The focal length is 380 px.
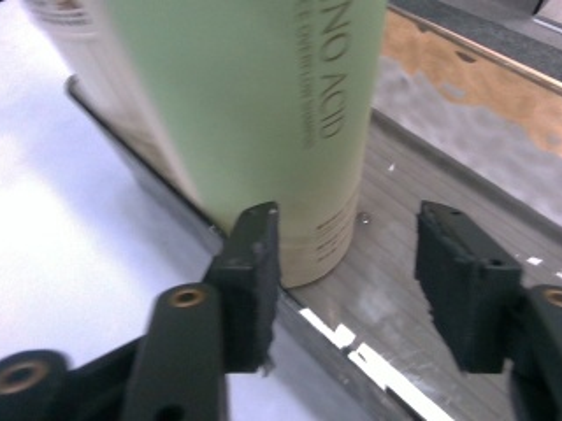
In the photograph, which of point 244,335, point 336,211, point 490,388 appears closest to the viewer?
point 244,335

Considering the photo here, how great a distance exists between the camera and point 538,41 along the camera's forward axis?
3.985 feet

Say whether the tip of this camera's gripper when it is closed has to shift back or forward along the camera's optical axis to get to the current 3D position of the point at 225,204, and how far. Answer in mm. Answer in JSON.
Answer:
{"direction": "forward", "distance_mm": 20}

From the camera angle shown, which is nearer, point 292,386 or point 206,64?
point 206,64

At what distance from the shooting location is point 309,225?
0.143 m

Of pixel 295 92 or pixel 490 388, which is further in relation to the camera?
pixel 490 388

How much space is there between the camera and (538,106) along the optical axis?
0.171 m

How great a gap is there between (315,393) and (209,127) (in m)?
0.136

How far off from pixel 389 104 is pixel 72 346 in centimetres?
23.1

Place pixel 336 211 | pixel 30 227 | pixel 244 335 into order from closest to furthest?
1. pixel 244 335
2. pixel 336 211
3. pixel 30 227

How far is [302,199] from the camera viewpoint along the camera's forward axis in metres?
0.127

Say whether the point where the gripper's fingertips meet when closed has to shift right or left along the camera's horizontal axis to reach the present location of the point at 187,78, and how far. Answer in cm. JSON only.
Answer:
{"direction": "left", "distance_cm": 4.0}

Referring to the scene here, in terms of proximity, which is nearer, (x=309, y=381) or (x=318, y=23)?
(x=318, y=23)

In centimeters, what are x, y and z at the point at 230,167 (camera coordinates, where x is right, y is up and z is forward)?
(-1.4, 1.3, 11.3)

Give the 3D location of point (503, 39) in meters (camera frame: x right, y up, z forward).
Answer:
(0.761, 0.588, 1.236)

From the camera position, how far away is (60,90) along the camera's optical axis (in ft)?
0.996

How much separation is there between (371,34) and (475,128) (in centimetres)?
14.8

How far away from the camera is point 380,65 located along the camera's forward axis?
236mm

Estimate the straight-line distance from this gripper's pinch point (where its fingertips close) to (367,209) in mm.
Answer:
116

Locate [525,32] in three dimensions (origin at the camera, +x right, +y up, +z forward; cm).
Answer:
(85.0, 62.0, 124.3)

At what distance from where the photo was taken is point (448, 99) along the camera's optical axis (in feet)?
0.686

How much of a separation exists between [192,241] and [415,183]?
0.450 ft

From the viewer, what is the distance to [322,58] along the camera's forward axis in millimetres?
85

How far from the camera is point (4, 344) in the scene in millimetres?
206

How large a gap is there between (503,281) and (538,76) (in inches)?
5.64

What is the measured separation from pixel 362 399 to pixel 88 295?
0.499ft

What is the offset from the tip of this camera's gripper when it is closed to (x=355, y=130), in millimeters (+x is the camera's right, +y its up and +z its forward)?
(4, 31, 5)
